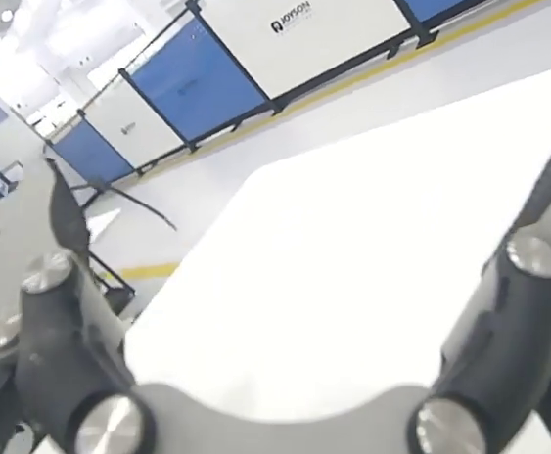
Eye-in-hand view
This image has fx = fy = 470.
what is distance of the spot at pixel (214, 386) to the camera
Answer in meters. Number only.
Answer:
0.49
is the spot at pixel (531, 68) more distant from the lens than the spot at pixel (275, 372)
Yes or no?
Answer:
yes
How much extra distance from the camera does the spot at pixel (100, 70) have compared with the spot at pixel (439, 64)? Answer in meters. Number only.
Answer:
3.74
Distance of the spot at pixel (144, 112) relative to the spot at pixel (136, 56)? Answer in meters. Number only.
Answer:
0.51
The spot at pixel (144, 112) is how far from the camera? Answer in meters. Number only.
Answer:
3.87
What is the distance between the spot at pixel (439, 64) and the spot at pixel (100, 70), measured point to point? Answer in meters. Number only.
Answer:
5.08
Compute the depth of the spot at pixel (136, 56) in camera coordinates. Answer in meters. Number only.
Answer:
3.54
